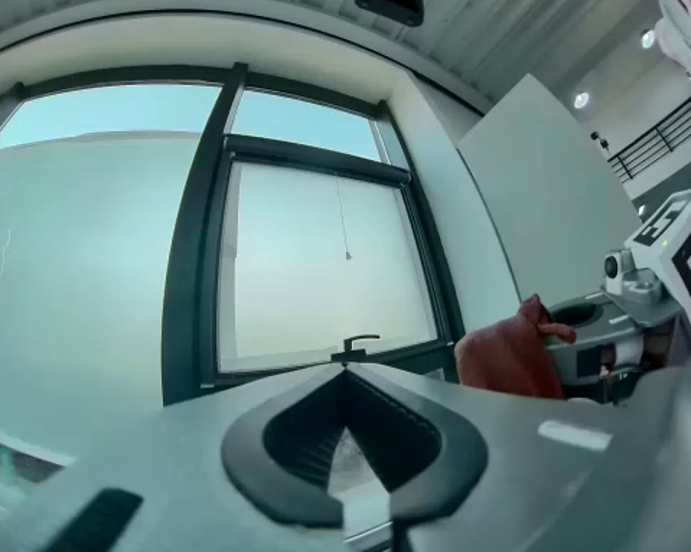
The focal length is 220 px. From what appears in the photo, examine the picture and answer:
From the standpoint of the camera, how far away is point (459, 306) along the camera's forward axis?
2.751 ft

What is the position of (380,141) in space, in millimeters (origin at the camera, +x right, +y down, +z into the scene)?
(208, -780, 1134)

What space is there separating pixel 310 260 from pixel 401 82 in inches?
49.56

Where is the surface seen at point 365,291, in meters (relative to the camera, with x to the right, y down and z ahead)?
(0.075, 0.059, 0.803)

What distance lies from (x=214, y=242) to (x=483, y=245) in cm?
92.5

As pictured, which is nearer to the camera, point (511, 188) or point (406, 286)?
point (511, 188)

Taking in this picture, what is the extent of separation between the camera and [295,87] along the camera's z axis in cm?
95.2

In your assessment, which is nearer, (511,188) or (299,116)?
(511,188)

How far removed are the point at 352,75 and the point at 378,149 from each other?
1.607ft

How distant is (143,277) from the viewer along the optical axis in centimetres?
49.2

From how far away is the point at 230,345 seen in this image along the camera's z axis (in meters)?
0.577

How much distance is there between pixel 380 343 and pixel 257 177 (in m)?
0.776

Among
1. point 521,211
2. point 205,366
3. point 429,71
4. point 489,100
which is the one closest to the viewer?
point 205,366

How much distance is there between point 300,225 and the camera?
2.541 feet

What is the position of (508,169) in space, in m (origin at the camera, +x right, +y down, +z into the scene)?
(0.556, -0.351, 0.594)

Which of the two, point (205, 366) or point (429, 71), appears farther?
point (429, 71)

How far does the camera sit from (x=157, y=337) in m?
0.466

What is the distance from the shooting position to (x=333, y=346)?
2.287ft

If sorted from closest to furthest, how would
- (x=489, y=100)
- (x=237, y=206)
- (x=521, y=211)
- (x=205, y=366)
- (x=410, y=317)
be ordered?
1. (x=205, y=366)
2. (x=521, y=211)
3. (x=237, y=206)
4. (x=410, y=317)
5. (x=489, y=100)

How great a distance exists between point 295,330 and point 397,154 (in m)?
1.001

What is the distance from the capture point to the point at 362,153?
1033mm

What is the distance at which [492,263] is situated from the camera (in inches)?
28.64

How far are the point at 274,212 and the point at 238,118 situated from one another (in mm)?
528
